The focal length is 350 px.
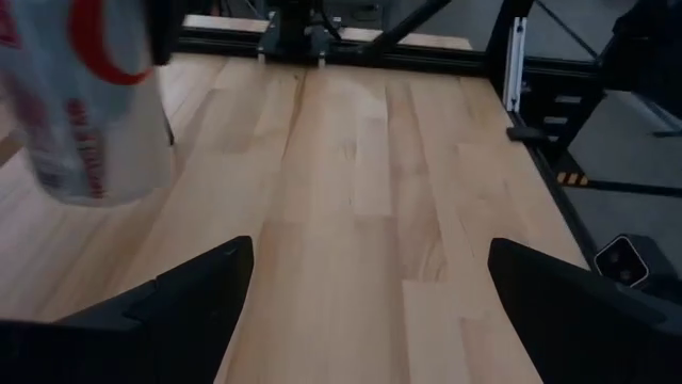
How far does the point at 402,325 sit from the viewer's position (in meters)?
0.294

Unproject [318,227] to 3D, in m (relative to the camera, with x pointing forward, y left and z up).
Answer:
(0.361, 0.026, -0.034)

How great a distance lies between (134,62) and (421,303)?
0.275 meters

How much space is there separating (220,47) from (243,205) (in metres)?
0.390

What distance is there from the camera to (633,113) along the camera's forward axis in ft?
7.893

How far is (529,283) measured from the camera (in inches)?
3.45

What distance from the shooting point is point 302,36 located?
61.2cm

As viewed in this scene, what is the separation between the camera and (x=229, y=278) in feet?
0.288

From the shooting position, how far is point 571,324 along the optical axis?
7.4 cm

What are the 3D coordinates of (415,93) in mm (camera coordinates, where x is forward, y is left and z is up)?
(576, -120, 170)

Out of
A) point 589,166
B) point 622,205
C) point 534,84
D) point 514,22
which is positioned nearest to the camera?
point 514,22

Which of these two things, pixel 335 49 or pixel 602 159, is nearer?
pixel 335 49

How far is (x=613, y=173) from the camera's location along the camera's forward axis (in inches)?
74.75

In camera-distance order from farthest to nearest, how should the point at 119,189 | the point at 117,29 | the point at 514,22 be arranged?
the point at 514,22 > the point at 119,189 > the point at 117,29

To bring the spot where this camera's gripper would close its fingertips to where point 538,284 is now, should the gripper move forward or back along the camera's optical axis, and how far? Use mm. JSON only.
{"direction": "back", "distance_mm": 25}

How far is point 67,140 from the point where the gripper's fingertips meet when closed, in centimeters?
15.8

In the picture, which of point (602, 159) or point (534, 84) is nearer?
point (534, 84)

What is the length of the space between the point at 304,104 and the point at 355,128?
96 mm

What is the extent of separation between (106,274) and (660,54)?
87.3cm

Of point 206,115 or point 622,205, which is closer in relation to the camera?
point 206,115

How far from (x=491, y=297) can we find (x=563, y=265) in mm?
260

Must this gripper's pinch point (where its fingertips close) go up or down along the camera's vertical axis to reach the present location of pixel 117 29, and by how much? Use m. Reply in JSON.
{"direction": "up", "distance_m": 0.091}

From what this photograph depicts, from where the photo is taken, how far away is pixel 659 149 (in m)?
2.097

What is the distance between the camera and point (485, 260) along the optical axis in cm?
34.7

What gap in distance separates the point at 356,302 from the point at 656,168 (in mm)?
2463

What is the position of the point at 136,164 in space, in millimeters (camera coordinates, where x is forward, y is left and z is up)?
(187, 112, 17)

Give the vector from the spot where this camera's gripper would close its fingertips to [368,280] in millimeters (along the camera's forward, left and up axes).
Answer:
(213, -13, -60)
